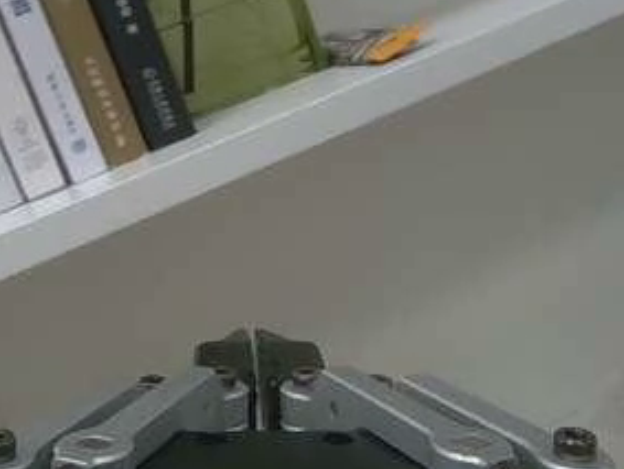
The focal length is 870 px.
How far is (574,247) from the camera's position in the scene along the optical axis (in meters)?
0.683

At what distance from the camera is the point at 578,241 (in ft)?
2.239

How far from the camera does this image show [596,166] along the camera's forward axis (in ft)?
2.216

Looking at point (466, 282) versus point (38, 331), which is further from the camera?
point (466, 282)

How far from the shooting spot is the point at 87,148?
394 millimetres

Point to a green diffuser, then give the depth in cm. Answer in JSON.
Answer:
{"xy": [223, 7], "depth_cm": 47.2}

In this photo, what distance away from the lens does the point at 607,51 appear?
659 mm

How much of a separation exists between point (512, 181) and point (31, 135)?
385 millimetres

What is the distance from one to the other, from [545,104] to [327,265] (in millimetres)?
201

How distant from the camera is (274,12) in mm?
481

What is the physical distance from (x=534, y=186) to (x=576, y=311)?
4.11 inches

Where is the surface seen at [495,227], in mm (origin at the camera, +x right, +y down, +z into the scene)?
(132, -6, 659)

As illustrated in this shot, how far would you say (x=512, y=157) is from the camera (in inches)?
25.70

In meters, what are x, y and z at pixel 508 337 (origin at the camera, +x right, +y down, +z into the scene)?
(0.144, 0.076, 0.680)

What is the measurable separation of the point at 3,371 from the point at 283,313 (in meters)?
0.197

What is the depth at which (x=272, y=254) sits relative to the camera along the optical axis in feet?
2.002
